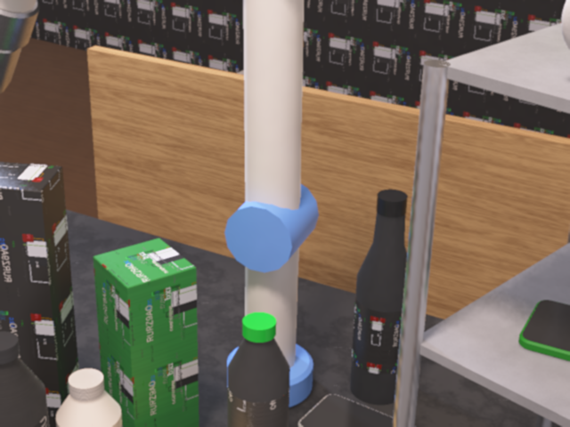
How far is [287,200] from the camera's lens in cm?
94.4

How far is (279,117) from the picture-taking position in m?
0.904

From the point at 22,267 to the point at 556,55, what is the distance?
48.2 cm

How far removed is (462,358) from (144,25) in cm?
413.8

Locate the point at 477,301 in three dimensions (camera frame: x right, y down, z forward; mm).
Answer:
(157, 71, 799)

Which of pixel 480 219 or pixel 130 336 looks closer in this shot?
pixel 130 336

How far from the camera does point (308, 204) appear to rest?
981mm

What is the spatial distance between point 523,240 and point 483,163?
11.4 centimetres

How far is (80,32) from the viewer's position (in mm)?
4910

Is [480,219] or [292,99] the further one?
[480,219]

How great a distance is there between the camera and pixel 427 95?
653mm

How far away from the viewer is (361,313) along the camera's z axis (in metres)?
1.007

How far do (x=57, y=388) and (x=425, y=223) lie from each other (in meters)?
0.412

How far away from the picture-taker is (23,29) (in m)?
0.977

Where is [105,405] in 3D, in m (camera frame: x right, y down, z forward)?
(-0.157, 0.168, 0.862)

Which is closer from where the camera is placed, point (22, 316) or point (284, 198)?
point (22, 316)

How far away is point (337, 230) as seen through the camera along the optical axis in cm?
140.3
